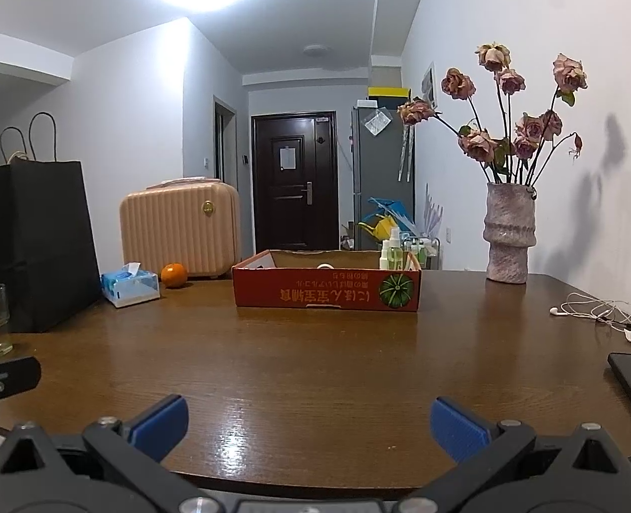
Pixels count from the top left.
### For this image, determine the depth of pixel (421, 52). A rough figure will do.
About 2.6 m from the camera.

### closer one? pixel (115, 415) / pixel (147, 129)
pixel (115, 415)

### please estimate depth for pixel (125, 139)
A rough figure will do.
Estimated at 3.0 m.

### Which is at less depth: pixel (415, 314) or pixel (539, 144)?
That's pixel (415, 314).

### Taking 5 m as the threshold, is pixel (191, 119) beyond it from the camera? Write 1 for yes and 0 for no.
0

